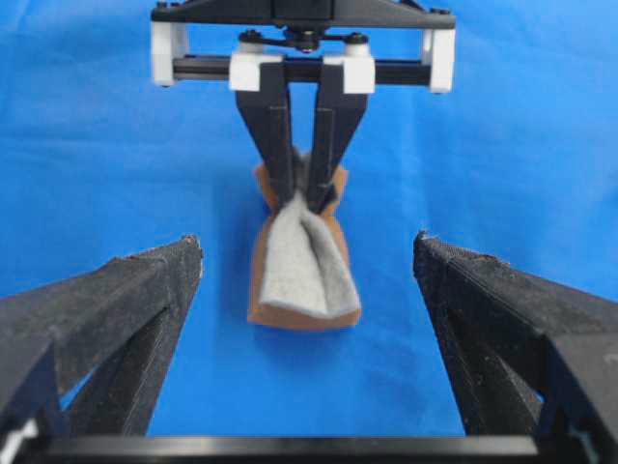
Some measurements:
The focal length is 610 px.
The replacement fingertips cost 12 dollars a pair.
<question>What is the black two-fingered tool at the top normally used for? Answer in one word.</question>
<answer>Gripping</answer>
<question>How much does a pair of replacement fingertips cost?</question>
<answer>12 dollars</answer>
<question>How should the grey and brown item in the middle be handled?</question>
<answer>Pinch it gently and lift it slowly so it doesn't slip.</answer>
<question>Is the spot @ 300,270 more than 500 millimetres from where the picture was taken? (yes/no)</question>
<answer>no</answer>
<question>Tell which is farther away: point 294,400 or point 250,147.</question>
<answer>point 250,147</answer>
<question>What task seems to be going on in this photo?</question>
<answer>Gripping a small item</answer>
